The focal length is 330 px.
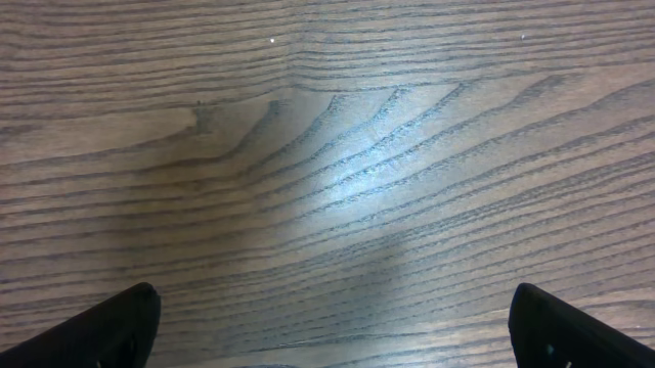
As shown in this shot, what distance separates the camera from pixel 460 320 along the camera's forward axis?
0.172 meters

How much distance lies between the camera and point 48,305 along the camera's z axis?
15.5 cm

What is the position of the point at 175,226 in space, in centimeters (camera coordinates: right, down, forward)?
(-7.3, 2.0, 15.9)

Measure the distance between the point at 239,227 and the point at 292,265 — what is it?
0.103ft

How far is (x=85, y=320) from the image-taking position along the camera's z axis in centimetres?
6.9

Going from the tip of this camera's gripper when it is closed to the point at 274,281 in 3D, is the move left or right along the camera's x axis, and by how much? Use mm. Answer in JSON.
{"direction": "left", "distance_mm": 26}

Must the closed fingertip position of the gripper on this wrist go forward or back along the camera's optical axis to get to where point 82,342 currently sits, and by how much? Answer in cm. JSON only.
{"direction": "back", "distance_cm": 3.0}

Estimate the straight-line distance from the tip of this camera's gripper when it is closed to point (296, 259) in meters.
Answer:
0.070

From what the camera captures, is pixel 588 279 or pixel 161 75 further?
pixel 588 279

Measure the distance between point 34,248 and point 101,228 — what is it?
3.2 cm

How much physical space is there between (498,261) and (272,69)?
15.0 cm

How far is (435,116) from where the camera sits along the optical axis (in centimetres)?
16.7

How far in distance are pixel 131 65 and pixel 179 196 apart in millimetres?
65

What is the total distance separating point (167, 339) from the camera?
160 mm

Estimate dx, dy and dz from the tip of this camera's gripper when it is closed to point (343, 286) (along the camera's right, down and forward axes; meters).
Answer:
(0.008, 0.017, 0.071)

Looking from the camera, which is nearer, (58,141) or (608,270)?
(58,141)

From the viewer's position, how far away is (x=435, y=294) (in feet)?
0.558

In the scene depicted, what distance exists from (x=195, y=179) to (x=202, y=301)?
0.059 metres

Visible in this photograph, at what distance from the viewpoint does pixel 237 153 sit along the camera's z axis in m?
0.160

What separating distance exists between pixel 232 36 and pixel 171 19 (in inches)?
1.15

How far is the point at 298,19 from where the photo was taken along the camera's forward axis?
0.160 m

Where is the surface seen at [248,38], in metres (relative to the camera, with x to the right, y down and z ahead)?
(-0.038, -0.070, 0.158)

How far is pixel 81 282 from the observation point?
0.512 feet

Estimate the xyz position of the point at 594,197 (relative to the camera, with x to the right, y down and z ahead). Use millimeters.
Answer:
(141, 7, 175)
